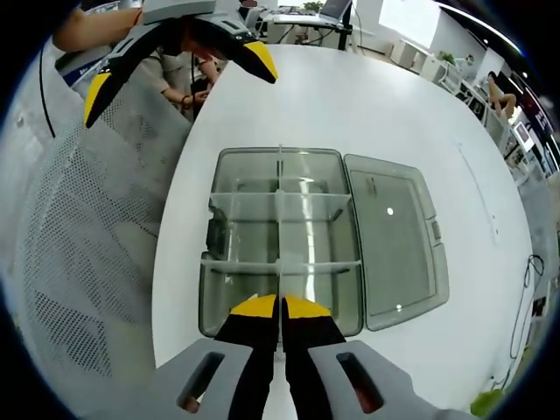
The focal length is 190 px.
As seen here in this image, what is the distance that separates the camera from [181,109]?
0.645m

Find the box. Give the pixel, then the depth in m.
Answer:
(206,290), 0.116 m

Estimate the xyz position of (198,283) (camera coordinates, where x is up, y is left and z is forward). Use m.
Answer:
(-0.066, 0.079, 0.155)

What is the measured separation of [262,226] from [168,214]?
111 mm

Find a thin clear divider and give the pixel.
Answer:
(283, 220)

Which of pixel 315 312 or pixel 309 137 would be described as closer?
pixel 315 312

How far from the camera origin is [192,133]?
0.238 meters

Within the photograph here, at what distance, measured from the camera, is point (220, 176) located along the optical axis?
15.5cm

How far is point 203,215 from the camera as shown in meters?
0.184

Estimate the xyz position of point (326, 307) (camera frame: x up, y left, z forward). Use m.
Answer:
(-0.084, -0.041, 0.148)

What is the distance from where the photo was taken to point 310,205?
0.505 ft

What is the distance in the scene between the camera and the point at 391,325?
108 mm

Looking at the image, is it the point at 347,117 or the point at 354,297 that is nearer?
the point at 354,297

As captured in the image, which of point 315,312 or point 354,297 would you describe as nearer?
point 315,312

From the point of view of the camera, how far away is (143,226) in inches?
7.06

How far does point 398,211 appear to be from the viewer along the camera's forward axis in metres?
0.164

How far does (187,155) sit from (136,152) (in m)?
0.074

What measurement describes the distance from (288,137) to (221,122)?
0.108 metres

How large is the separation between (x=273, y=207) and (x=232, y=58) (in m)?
0.148
